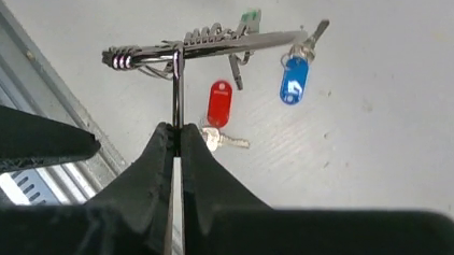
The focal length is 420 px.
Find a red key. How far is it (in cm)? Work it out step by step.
Pixel: (220, 91)
Edge pixels: (216, 127), (222, 81)
Size in pixels = √((222 - 216)² + (127 - 81)²) = 46 px
True size ≈ 4.8 cm
Depth = focal length × true size / size in pixels = 420 × 4.8 / 46 = 43.8 cm
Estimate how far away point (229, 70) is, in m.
0.432
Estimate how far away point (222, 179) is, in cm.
9.2
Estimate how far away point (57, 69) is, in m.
0.453
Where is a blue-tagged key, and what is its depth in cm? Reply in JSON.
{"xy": [296, 60], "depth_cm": 41.9}
